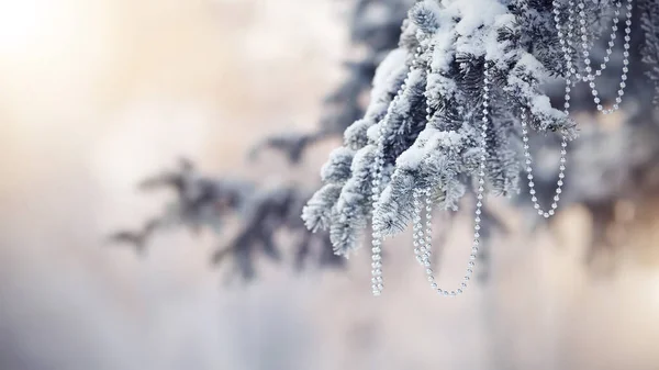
Measured point to point, the silver bead strand at (378, 189) and the hanging bead chain at (425, 195) are 1.8 inches apart.
Looking through the camera, the hanging bead chain at (425, 195) is about 26.1 inches away.
